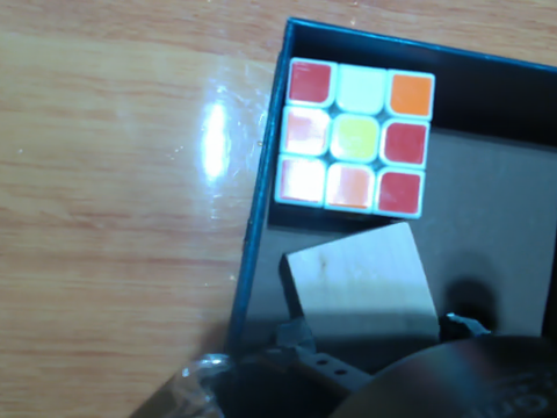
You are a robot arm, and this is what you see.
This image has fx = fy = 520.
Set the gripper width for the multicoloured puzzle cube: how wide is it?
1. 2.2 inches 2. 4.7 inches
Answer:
1
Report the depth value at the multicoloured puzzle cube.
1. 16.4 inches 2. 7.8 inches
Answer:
2
